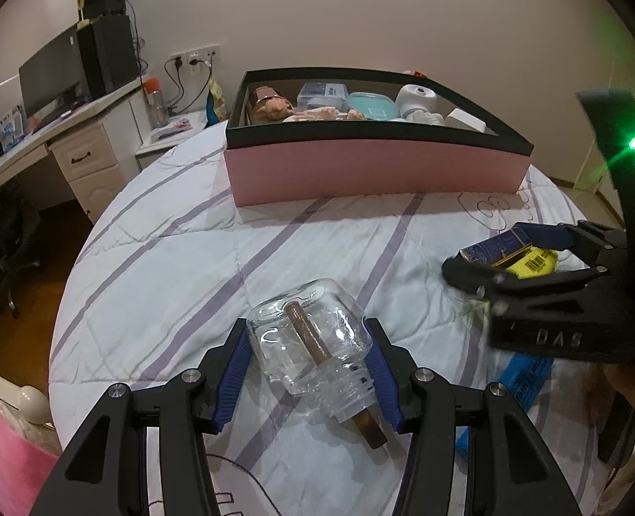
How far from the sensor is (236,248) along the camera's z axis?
0.150m

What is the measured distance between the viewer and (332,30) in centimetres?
89.3

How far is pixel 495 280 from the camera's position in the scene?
10.9cm

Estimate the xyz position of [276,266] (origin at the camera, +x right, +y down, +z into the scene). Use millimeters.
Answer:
(-23, 5, 143)

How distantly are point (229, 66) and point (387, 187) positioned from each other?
1.236 metres

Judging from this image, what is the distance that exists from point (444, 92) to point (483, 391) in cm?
37.8

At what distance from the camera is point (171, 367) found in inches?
3.95

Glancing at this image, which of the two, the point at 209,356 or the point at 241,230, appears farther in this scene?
the point at 241,230

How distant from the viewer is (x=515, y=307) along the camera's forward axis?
88 millimetres

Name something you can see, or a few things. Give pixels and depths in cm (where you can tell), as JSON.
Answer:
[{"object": "brown stick", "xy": [373, 435], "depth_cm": 8.3}, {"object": "monitor", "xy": [51, 83]}, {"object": "clear glass jar", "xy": [332, 318]}]

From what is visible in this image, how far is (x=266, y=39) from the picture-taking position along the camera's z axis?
0.885 meters

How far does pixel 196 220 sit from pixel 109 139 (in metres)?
0.893

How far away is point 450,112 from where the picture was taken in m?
0.289

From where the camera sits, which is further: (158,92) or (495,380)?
(158,92)

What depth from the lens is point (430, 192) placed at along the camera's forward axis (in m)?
0.198

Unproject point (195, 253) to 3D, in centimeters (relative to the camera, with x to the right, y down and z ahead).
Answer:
(-7.3, -0.3, 14.6)

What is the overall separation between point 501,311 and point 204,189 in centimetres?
20.8

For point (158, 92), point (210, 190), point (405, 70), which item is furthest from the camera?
point (405, 70)
